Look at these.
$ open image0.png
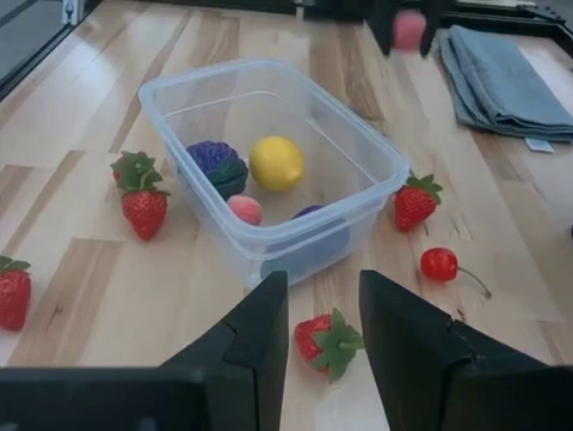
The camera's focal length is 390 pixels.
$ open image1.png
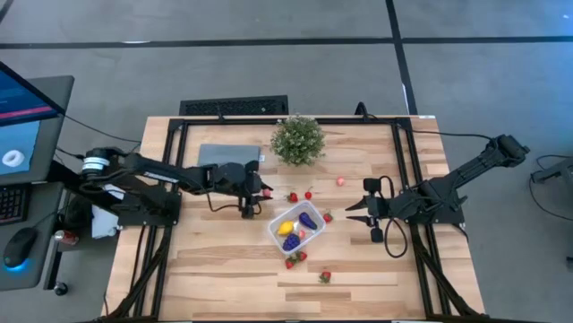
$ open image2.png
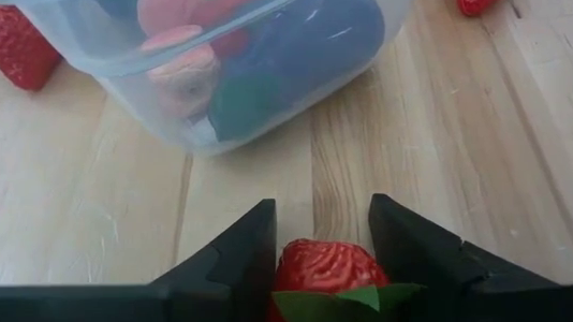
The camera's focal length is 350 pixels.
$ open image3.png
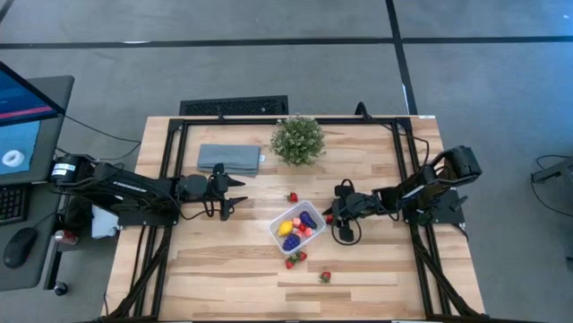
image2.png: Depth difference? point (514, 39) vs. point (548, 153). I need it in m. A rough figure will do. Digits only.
0.02

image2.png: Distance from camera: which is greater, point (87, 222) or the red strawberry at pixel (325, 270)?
point (87, 222)

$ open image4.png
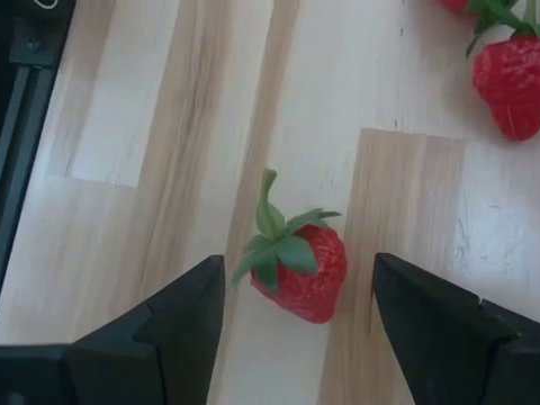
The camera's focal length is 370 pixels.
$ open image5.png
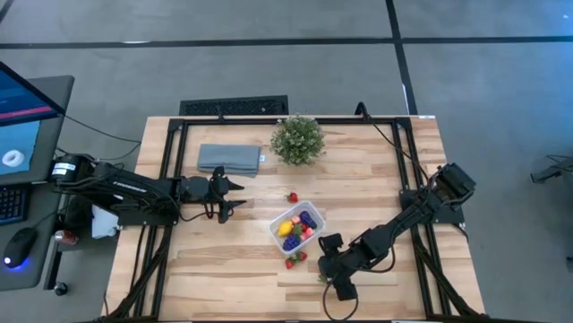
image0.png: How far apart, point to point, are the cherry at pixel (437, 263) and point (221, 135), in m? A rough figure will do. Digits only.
0.20

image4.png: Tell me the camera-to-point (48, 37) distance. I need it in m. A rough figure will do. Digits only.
0.17

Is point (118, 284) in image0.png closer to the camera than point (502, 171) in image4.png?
No.

